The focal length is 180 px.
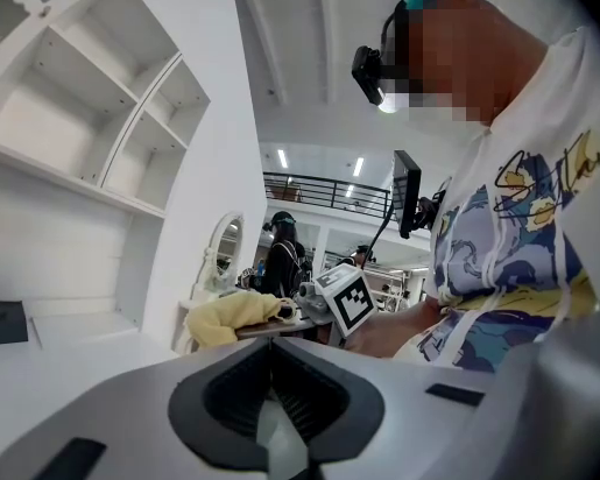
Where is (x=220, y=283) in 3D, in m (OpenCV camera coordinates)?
(-0.674, 0.375, 1.378)

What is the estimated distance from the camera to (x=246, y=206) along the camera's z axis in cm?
197.2

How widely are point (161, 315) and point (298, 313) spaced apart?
3.816ft

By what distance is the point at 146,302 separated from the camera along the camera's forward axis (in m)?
0.53

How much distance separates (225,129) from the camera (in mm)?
1242

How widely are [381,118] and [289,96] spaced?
2.35 meters

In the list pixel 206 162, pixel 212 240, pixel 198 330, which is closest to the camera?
pixel 198 330

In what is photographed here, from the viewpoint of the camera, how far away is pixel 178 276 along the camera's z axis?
3.318ft

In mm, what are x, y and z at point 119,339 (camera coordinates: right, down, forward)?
(-687, 385, 404)

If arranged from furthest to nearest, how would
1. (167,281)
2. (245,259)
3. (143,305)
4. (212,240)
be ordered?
(245,259)
(212,240)
(167,281)
(143,305)

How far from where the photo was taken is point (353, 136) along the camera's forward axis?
4.35 meters

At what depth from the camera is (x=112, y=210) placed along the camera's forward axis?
500mm

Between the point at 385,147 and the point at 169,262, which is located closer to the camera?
the point at 169,262

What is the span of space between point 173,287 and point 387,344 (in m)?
1.23

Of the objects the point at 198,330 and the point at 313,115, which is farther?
the point at 313,115

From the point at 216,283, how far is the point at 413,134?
552.0 cm

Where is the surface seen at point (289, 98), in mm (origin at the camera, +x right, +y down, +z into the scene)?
(-154, -3595, 3841)

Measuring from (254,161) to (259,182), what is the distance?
12.92 inches

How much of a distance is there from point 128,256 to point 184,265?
1.641 ft

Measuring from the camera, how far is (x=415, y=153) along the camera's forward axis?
4.28 m

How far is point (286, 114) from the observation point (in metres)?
4.15

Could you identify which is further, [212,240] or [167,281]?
[212,240]

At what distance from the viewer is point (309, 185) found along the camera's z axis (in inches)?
196.70
